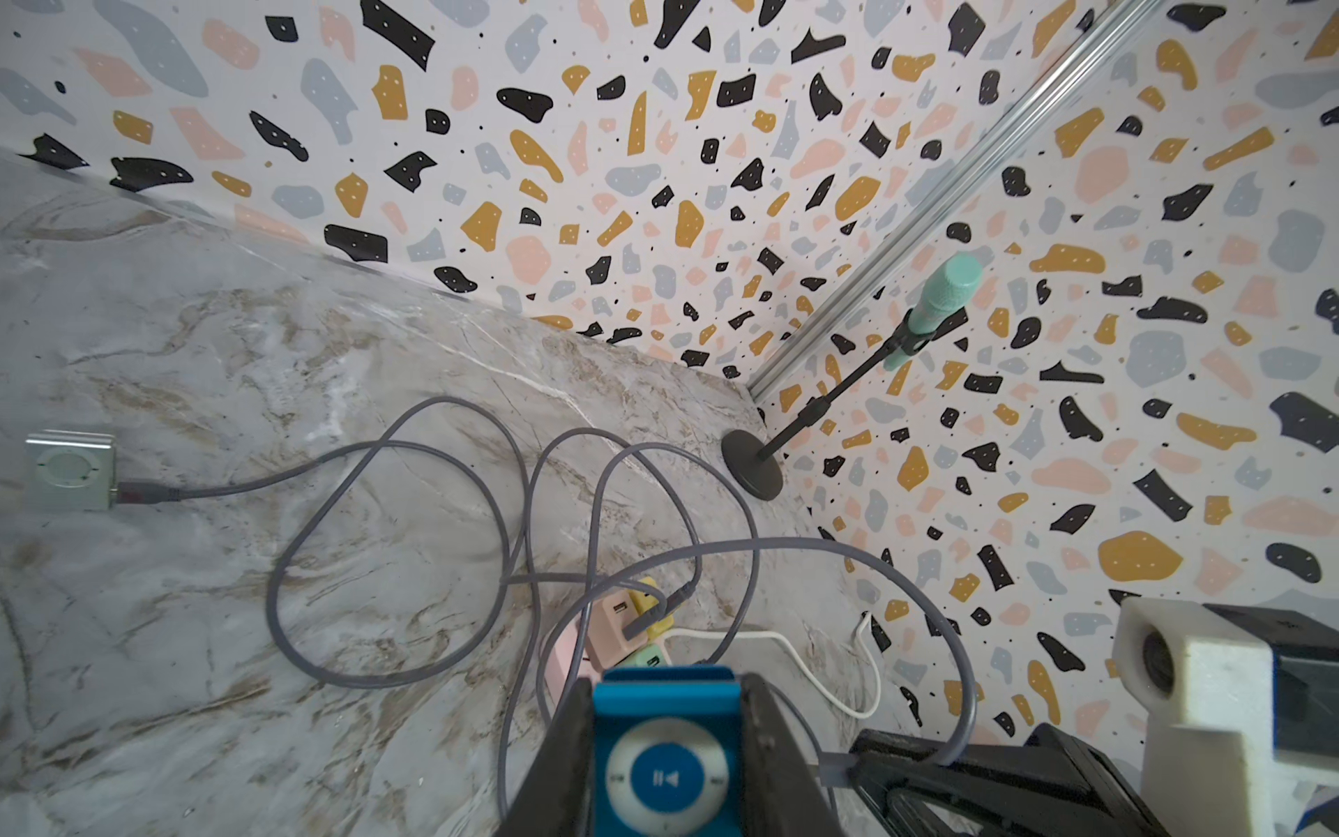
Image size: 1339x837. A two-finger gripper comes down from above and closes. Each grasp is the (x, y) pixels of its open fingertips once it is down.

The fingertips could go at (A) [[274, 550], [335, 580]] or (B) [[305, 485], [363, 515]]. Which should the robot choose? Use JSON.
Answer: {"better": "B", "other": "slips"}

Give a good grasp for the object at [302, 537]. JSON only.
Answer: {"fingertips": [[311, 495], [349, 515]]}

